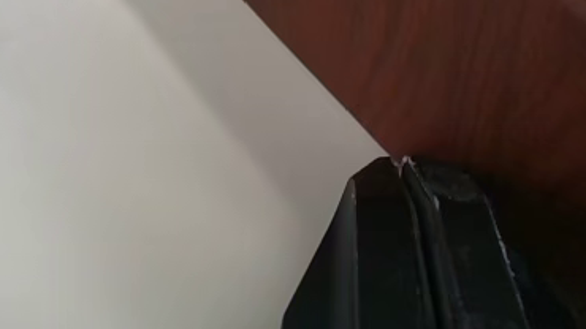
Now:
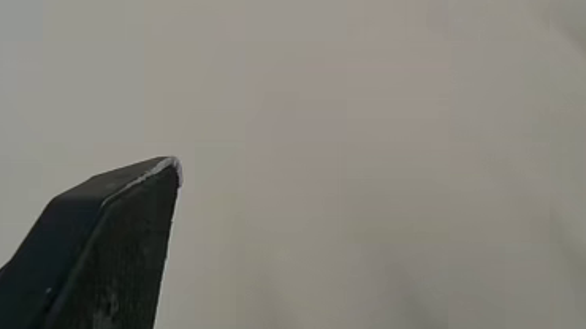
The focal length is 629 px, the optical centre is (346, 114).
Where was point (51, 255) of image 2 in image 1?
on the gripper
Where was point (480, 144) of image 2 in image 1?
out of view
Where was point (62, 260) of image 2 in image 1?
on the gripper
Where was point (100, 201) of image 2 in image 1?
on the gripper
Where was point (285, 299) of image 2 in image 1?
out of view
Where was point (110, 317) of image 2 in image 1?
on the gripper
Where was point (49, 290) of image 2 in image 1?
on the gripper
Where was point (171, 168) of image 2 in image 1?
on the gripper
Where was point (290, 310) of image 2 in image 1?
out of view
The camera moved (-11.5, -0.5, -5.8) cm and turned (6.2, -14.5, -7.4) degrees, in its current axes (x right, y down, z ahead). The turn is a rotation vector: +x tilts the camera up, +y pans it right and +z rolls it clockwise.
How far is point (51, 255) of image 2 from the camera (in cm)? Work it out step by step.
Match in image 1: it moves with the camera, so can't triangulate
Depth by eye ≈ 6.5 cm
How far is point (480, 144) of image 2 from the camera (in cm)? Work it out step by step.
Match in image 1: out of view, so can't triangulate
Depth by eye ≈ 18.6 cm
